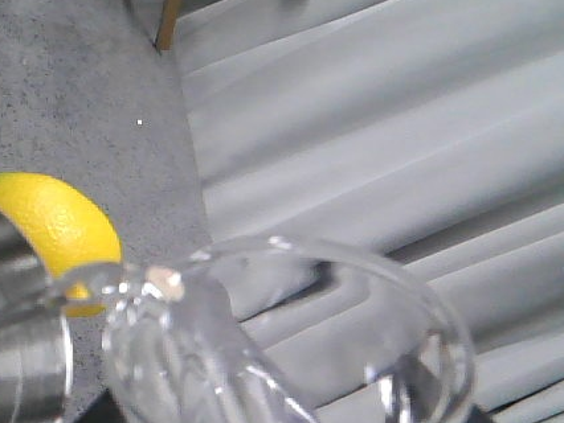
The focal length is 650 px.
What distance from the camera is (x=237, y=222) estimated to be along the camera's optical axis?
2.506 feet

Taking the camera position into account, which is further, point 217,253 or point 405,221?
point 405,221

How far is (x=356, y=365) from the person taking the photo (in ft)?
0.554

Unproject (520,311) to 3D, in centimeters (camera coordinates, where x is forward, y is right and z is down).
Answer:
(61.1, 22.5, 9.4)

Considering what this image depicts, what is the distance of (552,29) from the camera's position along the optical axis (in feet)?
2.417

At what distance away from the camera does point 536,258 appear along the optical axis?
592 millimetres

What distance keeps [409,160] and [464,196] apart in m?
0.076

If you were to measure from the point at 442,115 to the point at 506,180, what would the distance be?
0.136 meters

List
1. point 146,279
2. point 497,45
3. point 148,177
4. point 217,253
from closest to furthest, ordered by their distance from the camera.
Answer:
1. point 146,279
2. point 217,253
3. point 148,177
4. point 497,45

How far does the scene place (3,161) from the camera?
0.432m

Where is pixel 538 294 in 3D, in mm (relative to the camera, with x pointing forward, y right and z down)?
(604, 239, 77)

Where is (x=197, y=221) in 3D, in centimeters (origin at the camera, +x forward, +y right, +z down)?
(73.5, -9.6, 1.1)

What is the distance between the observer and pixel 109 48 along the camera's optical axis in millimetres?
691

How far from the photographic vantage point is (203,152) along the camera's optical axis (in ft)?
2.704

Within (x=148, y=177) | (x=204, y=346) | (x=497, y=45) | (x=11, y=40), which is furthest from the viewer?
(x=497, y=45)

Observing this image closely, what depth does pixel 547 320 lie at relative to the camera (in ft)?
1.996

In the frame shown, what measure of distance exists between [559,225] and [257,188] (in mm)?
342

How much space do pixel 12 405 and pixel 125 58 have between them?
0.659 meters

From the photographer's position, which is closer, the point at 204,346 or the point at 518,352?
the point at 204,346

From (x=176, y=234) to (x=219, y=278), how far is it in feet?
1.608

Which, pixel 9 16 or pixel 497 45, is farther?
pixel 497 45

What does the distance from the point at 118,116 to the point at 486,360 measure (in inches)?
16.53

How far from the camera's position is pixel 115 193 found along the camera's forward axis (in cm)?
56.9
